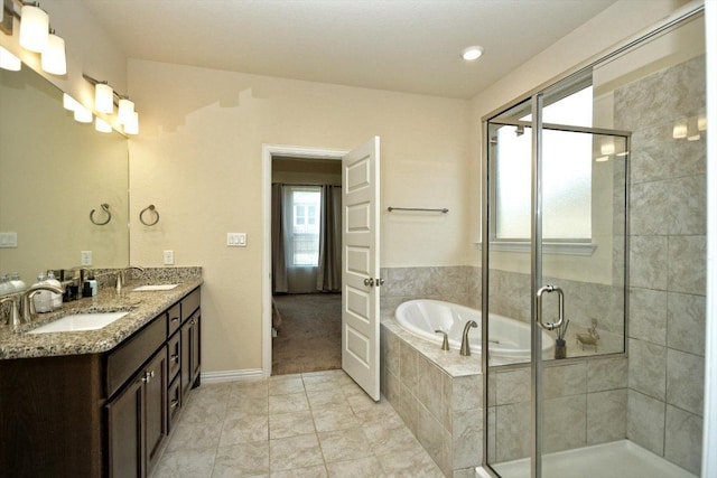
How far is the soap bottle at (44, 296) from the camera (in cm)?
147.9
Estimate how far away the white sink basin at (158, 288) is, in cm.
225.2
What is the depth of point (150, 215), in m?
2.590
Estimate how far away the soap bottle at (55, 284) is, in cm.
155.3
